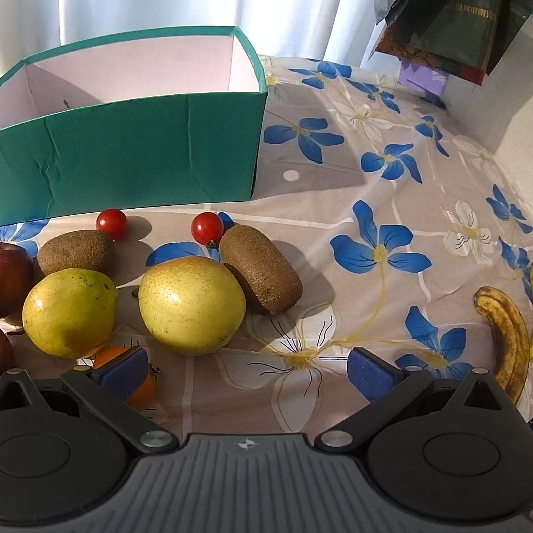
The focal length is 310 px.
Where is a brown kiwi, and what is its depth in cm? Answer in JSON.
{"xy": [271, 285], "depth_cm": 19.0}
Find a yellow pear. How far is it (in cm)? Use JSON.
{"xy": [192, 302], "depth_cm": 16.4}
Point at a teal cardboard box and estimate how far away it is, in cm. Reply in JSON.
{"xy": [151, 117], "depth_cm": 17.8}
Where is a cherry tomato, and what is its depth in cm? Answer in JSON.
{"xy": [112, 221], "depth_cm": 22.3}
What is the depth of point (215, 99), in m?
0.175
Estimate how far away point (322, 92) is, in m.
0.397
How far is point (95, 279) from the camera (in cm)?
16.7
